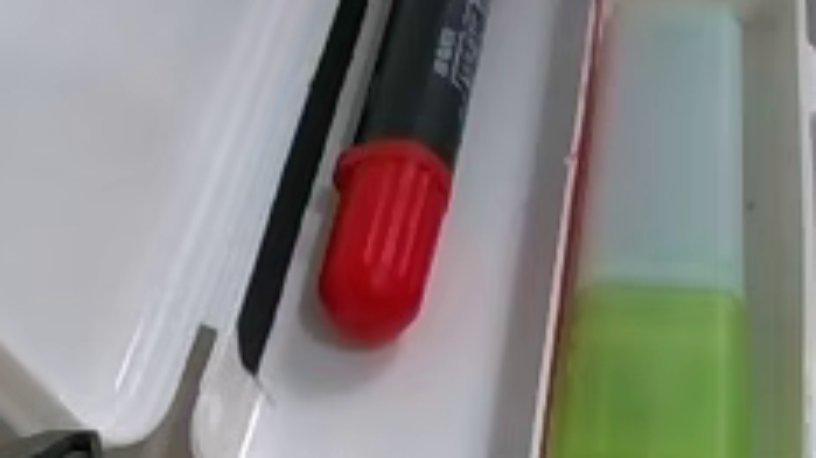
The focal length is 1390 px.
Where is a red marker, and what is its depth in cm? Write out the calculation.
Location: (390, 176)
Edge pixels: (371, 89), (463, 108)
Span in the image = √((463 - 371)² + (108 - 89)²) = 94 px
Real span ≈ 1.6 cm
Distance from the camera = focal length × real span / span in the image = 1390 × 1.6 / 94 = 23.7 cm
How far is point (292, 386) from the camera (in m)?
0.216
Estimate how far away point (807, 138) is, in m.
0.227
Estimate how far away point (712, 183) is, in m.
0.220
